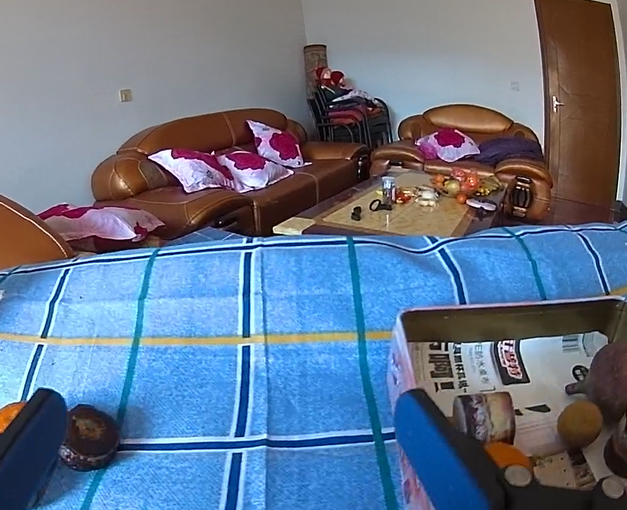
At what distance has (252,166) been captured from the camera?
2.483 meters

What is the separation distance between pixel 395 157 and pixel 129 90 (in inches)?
85.74

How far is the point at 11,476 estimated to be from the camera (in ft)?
0.185

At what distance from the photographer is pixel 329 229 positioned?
1.489 m

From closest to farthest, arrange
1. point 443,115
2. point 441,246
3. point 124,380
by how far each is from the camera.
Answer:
1. point 124,380
2. point 441,246
3. point 443,115

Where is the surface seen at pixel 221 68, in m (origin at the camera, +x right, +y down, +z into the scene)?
(-0.728, -1.640, 3.107)

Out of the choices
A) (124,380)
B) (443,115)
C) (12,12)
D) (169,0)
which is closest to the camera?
(124,380)

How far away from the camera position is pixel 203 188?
6.840ft

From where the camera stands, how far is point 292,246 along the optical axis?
1.009 ft

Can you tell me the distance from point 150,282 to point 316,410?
0.158 meters

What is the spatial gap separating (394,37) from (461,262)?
426.7 centimetres

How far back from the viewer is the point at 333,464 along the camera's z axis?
19.0cm

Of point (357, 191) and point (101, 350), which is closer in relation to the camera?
point (101, 350)

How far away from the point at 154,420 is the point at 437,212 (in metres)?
1.582

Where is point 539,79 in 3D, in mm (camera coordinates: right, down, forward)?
(2406, -1768, 3278)

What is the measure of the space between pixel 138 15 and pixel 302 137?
184.3 cm

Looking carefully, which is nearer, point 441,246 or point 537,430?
point 537,430

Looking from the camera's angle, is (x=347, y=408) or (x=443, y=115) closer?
(x=347, y=408)

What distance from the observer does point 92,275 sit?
0.287 meters

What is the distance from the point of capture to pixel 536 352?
0.252 m

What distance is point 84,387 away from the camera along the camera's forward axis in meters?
0.224

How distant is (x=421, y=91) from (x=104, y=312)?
13.896 feet

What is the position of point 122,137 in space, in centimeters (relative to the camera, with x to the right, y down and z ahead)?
(-126.4, -82.9, 238.0)
